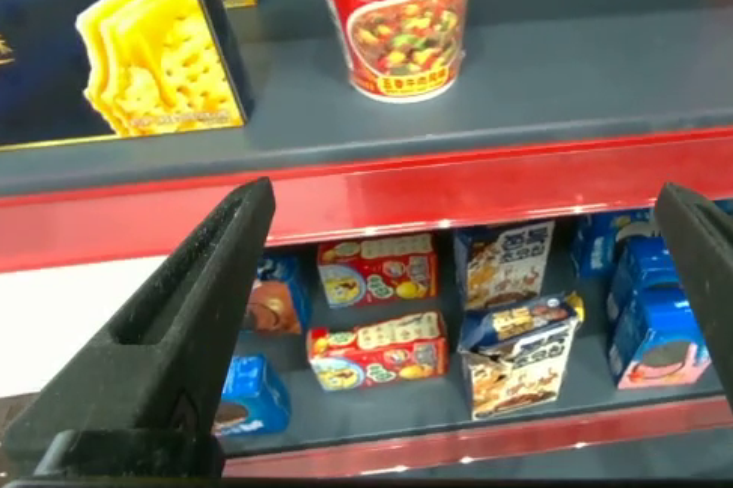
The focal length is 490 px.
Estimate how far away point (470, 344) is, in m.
0.45
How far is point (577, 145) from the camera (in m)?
0.25
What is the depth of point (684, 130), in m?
0.27
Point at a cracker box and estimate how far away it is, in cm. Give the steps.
Position in the image: (393, 351)
Endpoints: (310, 362), (446, 341)
Size in pixels = sqrt((446 - 310)**2 + (362 - 341)**2) = 138 px
Physical size ~ 14.9 cm
Depth = focal length * physical size / size in pixels = 490 * 14.9 / 138 = 52.9 cm
